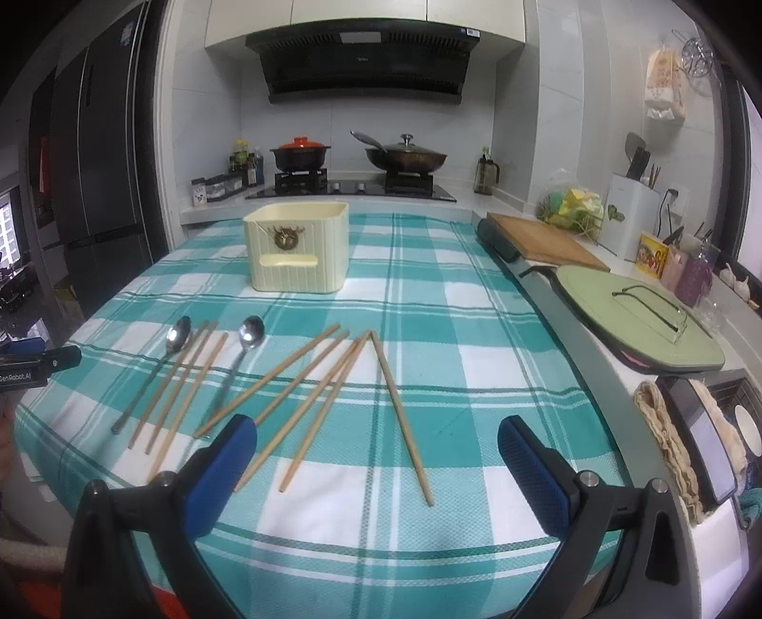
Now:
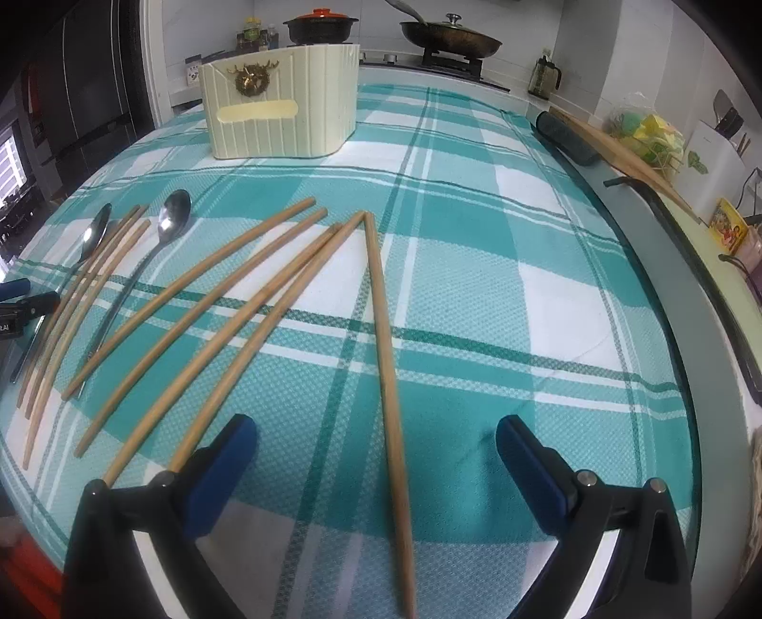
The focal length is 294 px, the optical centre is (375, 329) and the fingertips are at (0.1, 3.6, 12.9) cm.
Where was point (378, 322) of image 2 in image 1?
[388, 383]
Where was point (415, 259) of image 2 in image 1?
[401, 353]
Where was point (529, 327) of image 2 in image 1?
[465, 376]
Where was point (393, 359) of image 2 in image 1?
[399, 398]
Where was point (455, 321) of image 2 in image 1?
[425, 378]
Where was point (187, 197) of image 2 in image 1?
[261, 321]
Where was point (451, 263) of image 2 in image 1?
[420, 352]
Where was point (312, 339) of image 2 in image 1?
[358, 394]
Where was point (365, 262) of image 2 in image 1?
[376, 357]
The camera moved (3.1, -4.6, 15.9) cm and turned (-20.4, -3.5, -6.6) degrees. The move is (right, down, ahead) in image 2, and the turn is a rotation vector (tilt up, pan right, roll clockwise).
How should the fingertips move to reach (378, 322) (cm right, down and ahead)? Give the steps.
Same point in image 1: (388, 383)
Lens distortion: too large to triangulate
Depth ≈ 14.9 cm
Right of the camera = (x - centre x) * depth / focal length = (378 - 375) * 14.9 / 294 = 0.2 cm
Down from the camera = (y - centre y) * depth / focal length = (322 - 329) * 14.9 / 294 = -0.4 cm
Offset = (right, down, depth) - fingertips = (0.2, -0.4, 14.9) - (0.1, 3.6, 12.9) = (0.1, -4.0, 2.0) cm
Between the fingers? no
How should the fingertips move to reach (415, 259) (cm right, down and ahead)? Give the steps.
Same point in image 1: (401, 353)
Lens distortion: small
Corrected for the turn = (401, 353) rotated by (20.4, 3.5, 6.6) degrees = (424, 250)
Disparity in x = 424 - 415 = 9 px, too small to triangulate
Depth ≈ 17.9 cm
Right of the camera ≈ 2.5 cm
Down from the camera ≈ -4.4 cm
Offset = (right, down, depth) - fingertips = (2.5, -4.4, 17.9) - (0.1, 3.6, 12.9) = (2.4, -8.0, 5.0) cm
Between the fingers? no
